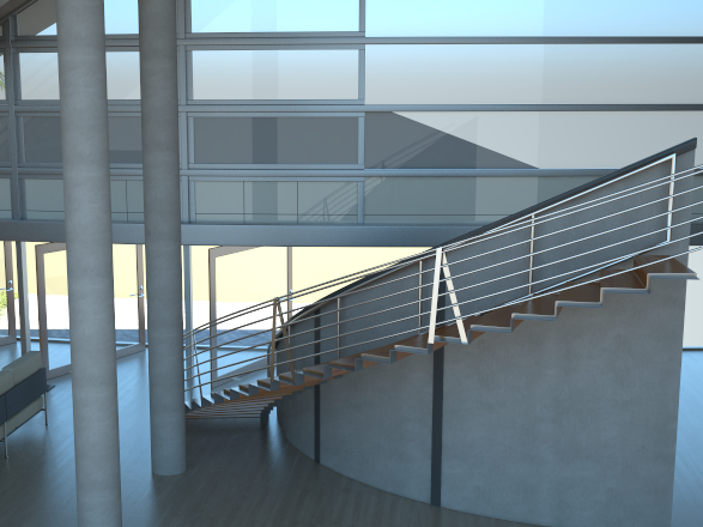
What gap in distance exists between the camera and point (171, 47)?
1069cm

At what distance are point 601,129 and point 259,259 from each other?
203 inches

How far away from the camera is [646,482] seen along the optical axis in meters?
9.82

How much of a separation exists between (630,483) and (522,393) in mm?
1264

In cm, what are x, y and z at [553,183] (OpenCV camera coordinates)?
(279, -110, 1488)

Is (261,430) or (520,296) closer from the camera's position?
(520,296)

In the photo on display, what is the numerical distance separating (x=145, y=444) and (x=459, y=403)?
13.4ft

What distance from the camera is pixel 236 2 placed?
47.4 feet

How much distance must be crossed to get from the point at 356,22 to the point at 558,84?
2.88 metres

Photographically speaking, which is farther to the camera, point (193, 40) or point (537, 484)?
point (193, 40)

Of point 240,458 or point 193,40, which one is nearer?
point 240,458

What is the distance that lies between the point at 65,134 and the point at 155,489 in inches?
163

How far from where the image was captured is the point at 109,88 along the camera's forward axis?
48.5 feet

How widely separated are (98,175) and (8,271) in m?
9.39

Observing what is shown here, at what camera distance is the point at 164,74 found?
1066 centimetres

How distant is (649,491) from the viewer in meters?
9.83

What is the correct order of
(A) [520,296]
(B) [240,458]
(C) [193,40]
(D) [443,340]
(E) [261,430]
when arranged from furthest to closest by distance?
(C) [193,40]
(E) [261,430]
(B) [240,458]
(A) [520,296]
(D) [443,340]

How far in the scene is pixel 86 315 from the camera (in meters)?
8.66

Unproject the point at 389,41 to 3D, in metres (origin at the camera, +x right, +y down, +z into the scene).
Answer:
(0.51, -2.98, 14.41)

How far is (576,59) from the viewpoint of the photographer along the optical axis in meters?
14.6

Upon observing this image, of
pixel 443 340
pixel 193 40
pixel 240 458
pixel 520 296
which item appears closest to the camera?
pixel 443 340

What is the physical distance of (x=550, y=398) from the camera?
9.88 meters

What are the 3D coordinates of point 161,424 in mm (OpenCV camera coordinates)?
(-2032, 1719, 11204)
